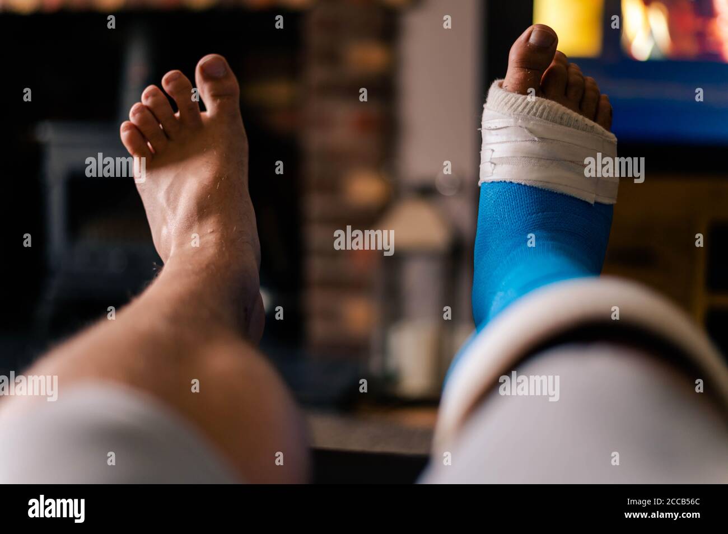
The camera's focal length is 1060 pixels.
Query: The gauze wrap at pixel (544, 147) is how far from the spot at pixel (518, 456)? Report lengths in metres. Roughly is fine.
Result: I get 0.36 m.
Query: dist the spot at pixel (210, 135) to the spot at pixel (603, 412)? Report lengths in metres. Roughly is fine.
Result: 0.51 m or so.
Query: What's the distance to the spot at pixel (603, 412) from the camera position? Report lengths in metres. Roughly is fine.
Result: Its depth is about 0.55 m.
Query: Depth of the gauze wrap at pixel (544, 147) from the viewer? Report lengths in metres. Roughly is fine.
Result: Looks like 0.85 m.
Query: Work out how far the spot at pixel (518, 456) is from the camera's viewpoint. Report lengths in metres. Roughly is fine.
Result: Around 0.55 m.
